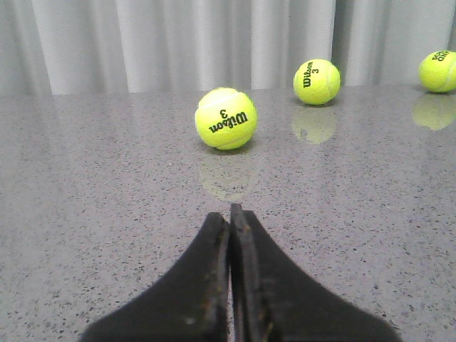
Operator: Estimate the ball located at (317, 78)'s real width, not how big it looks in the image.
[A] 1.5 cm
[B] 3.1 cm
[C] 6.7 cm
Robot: C
